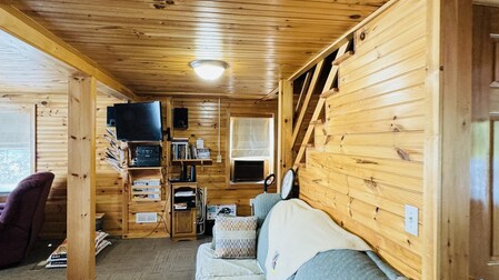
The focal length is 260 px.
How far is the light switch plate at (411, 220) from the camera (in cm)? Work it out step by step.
Edges: (411, 205), (411, 235)
Physical size ≈ 13.4 cm
Size in pixels = 235 - 205 = 30 px
Depth = focal length * physical size / size in pixels = 260 * 13.4 / 30 = 116.1 cm
